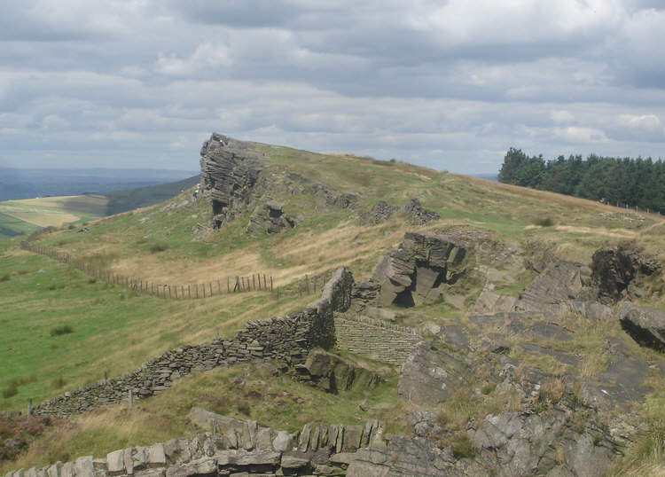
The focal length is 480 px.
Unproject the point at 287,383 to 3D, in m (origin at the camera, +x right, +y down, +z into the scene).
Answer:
(-1.70, 5.51, 18.08)

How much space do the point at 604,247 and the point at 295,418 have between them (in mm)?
19394

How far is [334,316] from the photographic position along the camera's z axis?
22.3 metres

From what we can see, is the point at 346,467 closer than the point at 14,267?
Yes

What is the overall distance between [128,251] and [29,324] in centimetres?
2924

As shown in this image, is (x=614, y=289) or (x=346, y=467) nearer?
(x=346, y=467)

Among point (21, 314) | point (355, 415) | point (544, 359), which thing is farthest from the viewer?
point (21, 314)

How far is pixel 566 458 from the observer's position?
9.25 m

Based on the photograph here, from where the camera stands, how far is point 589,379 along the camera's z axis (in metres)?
11.4

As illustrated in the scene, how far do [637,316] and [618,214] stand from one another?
52.4 metres

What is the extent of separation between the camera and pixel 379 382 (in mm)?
19625

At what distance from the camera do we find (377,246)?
39875 millimetres

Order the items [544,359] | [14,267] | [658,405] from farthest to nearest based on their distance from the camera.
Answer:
[14,267]
[544,359]
[658,405]

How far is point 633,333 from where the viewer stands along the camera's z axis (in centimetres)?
1371

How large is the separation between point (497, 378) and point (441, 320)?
1109 cm

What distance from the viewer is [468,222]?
131 feet

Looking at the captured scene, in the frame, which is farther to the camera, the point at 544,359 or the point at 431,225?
the point at 431,225

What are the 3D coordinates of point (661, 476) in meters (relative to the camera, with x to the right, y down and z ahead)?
(5.57, 4.04, 8.06)

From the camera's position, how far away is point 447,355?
44.6 ft

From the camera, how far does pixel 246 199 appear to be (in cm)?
7438

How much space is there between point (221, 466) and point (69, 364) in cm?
2030

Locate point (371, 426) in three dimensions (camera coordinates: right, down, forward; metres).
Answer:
(0.90, 4.42, 11.16)

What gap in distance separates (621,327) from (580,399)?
5.36m
